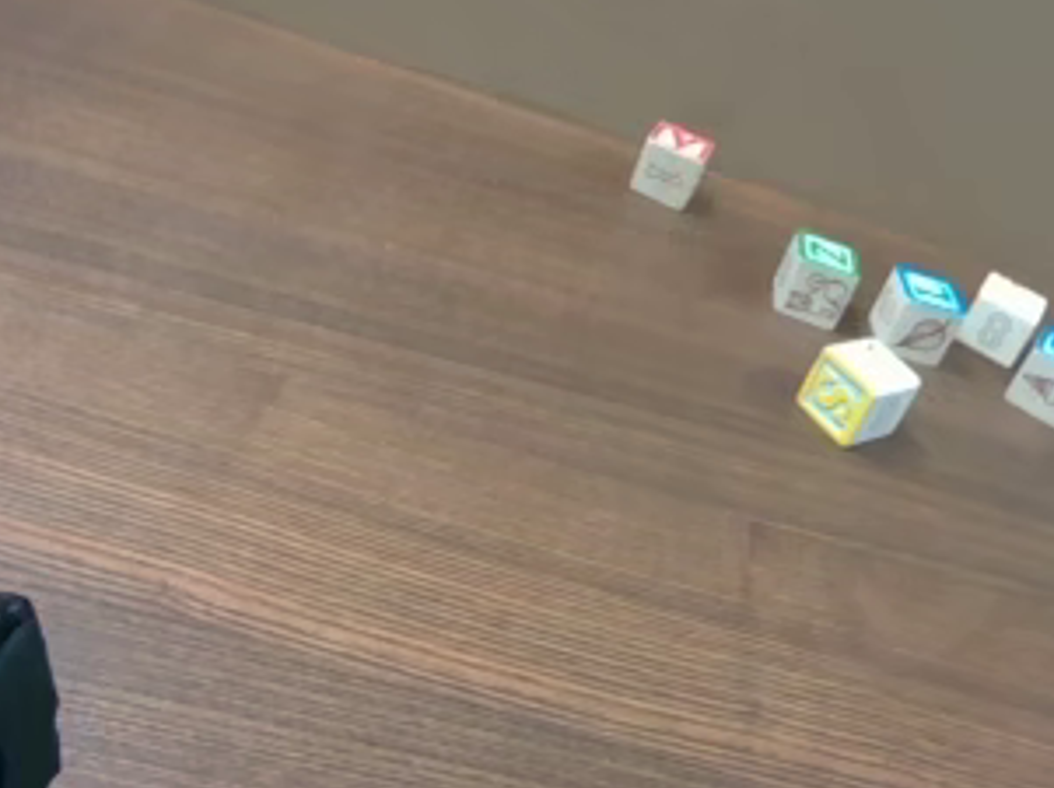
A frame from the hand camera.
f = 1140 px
To fit around the pale bird-marked cube at pixel (863, 386), the fingers should spread 4.2 cm.
Seen from the camera, the pale bird-marked cube at pixel (863, 386) lies at a depth of 43.4 cm.
